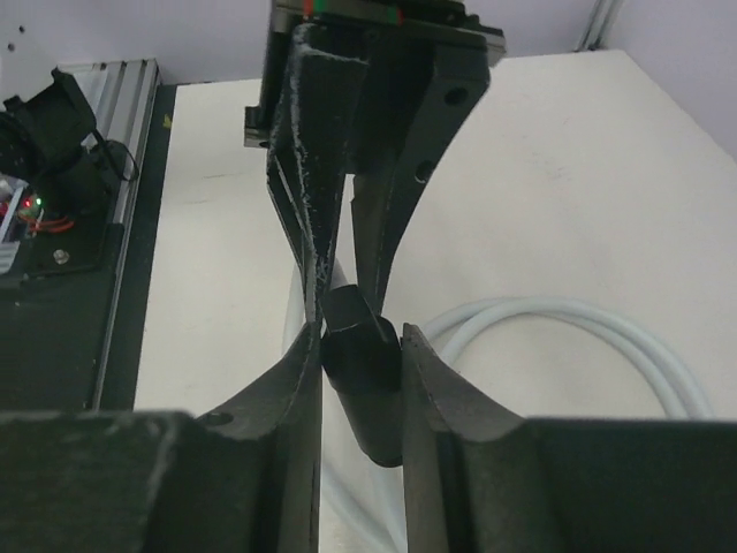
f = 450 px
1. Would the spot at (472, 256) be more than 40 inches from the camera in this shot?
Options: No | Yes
No
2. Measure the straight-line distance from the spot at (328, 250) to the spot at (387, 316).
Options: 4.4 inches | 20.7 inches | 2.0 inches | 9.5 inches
9.5 inches
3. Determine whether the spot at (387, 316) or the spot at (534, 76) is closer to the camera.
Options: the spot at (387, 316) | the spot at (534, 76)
the spot at (387, 316)
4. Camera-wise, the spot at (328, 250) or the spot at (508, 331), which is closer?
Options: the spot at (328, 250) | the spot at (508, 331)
the spot at (328, 250)
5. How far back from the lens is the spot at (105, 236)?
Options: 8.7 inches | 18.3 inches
18.3 inches
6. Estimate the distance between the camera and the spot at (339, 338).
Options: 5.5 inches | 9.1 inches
5.5 inches
